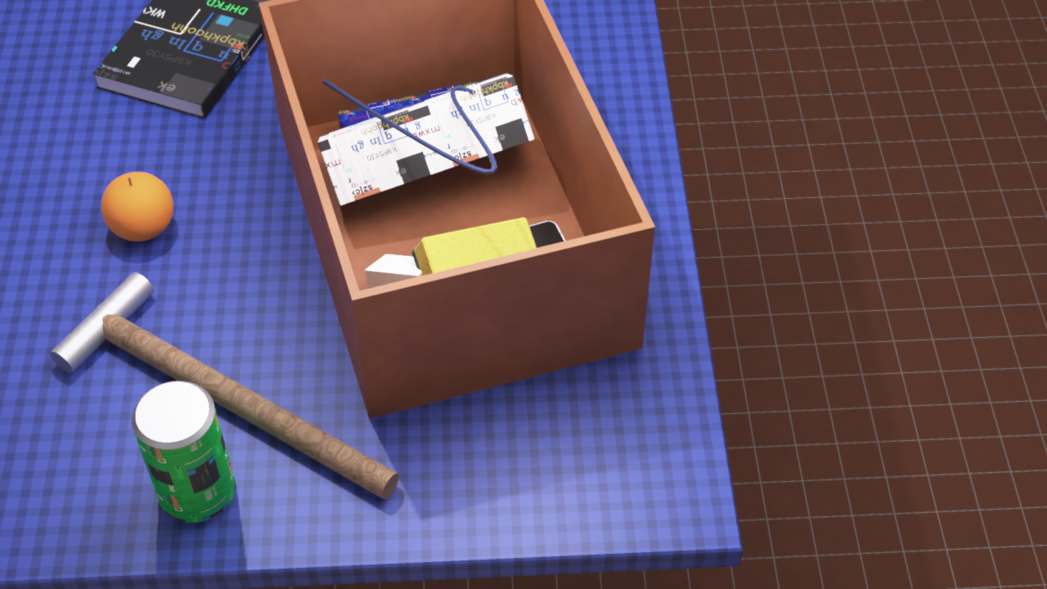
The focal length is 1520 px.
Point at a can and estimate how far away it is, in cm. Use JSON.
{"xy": [184, 451], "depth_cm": 120.3}
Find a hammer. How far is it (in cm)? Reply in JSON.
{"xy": [216, 383], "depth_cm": 135.0}
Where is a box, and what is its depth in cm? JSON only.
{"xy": [434, 121], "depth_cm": 144.4}
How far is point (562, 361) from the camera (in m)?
1.381
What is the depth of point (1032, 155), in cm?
255.2
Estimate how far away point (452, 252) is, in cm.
137.7
